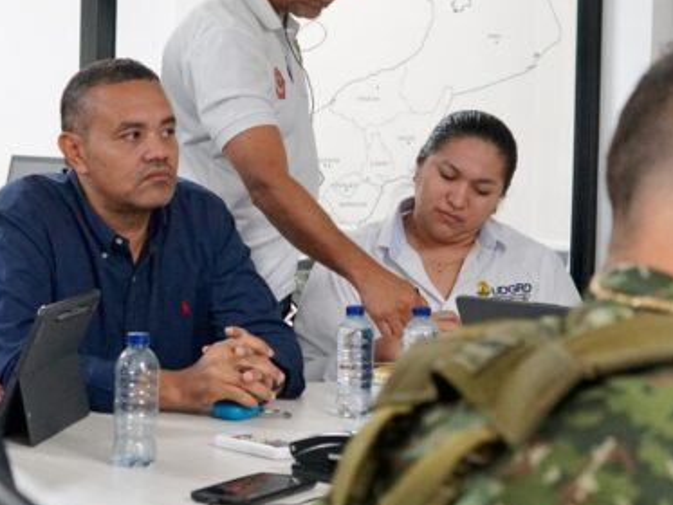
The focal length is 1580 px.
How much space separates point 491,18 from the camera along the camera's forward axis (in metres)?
5.50

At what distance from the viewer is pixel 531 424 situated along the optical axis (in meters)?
0.86

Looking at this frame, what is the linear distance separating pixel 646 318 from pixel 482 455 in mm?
127

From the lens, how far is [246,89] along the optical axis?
11.4ft

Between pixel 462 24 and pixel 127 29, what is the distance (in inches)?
50.7

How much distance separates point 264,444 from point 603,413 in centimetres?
161

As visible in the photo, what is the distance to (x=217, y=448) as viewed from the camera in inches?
96.6

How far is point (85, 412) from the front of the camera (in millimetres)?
2665

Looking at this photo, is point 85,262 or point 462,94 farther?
point 462,94

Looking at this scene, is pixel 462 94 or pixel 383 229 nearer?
pixel 383 229

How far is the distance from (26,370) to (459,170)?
1.47 metres

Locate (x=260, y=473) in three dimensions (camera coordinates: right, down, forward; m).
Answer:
(-0.10, 0.31, 2.18)

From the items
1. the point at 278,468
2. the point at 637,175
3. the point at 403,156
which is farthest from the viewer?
the point at 403,156

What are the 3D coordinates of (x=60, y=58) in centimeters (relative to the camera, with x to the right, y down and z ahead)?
(-87, -61, 492)

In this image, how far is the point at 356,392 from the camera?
9.60 ft

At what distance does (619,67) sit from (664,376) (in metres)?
4.87

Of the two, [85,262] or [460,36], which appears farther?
[460,36]

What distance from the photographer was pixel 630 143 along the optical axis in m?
1.09

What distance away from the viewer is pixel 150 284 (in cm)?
297

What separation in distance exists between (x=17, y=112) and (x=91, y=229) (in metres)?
2.17

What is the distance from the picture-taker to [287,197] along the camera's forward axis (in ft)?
11.1

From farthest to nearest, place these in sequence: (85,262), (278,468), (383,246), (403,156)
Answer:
1. (403,156)
2. (383,246)
3. (85,262)
4. (278,468)

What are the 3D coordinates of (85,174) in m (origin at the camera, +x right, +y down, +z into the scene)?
(-0.48, -0.15, 2.98)
